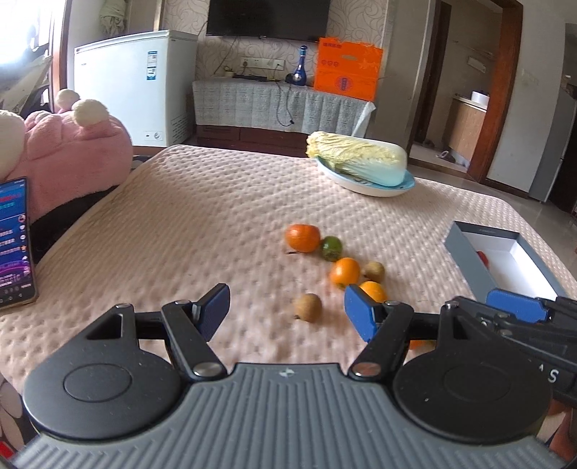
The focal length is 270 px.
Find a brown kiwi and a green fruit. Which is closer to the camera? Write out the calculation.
Brown kiwi: pixel (307, 307), depth ≈ 22.5 cm
Green fruit: pixel (331, 248), depth ≈ 29.8 cm
Comparison: 22.5 < 29.8
Closer: brown kiwi
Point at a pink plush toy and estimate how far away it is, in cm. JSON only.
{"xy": [69, 152], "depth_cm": 26.7}
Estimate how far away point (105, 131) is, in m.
0.31
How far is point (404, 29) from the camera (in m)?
1.54
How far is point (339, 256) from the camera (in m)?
0.30
